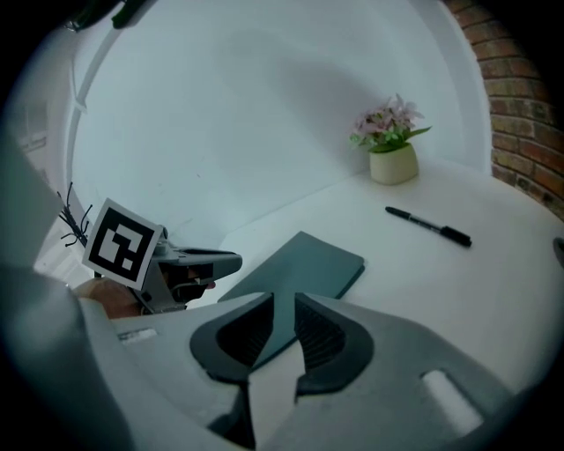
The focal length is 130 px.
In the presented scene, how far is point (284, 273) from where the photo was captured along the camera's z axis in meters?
0.218

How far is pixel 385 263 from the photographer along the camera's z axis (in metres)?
0.146

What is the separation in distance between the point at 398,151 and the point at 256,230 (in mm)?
455

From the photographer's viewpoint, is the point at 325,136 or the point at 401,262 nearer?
the point at 401,262

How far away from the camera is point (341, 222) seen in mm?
261

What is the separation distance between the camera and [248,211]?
0.504m

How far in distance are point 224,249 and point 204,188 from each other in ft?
0.824

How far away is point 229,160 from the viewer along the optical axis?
411mm

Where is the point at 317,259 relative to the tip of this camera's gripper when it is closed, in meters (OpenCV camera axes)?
(0.063, 0.003, 0.099)

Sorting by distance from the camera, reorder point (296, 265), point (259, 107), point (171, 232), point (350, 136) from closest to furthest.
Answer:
point (296, 265)
point (350, 136)
point (259, 107)
point (171, 232)

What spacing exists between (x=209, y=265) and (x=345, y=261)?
0.183m

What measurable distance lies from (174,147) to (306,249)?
0.590m

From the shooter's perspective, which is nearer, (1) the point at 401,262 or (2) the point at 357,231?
(1) the point at 401,262

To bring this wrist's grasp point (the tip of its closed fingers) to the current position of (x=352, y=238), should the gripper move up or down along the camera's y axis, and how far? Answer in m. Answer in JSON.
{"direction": "up", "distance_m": 0.030}

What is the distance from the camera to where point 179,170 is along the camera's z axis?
429 mm

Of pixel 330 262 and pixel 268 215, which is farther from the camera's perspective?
pixel 268 215

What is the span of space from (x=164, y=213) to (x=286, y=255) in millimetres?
675

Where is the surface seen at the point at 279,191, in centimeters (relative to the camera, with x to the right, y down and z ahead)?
(-1.1, -11.6, 45.8)

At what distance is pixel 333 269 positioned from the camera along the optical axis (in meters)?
0.175

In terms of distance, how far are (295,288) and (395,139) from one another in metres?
0.368

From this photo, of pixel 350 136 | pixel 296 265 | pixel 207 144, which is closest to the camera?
pixel 296 265

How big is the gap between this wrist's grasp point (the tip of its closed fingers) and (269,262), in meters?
0.162

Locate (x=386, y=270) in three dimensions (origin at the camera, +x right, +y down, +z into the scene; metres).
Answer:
(0.131, 0.059, 0.139)

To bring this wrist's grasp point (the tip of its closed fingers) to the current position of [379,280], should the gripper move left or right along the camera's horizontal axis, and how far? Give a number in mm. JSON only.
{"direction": "right", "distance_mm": 125}

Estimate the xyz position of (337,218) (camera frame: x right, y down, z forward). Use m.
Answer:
(0.119, -0.012, 0.275)

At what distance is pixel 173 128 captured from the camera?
0.344 metres

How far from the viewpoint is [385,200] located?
23.9cm
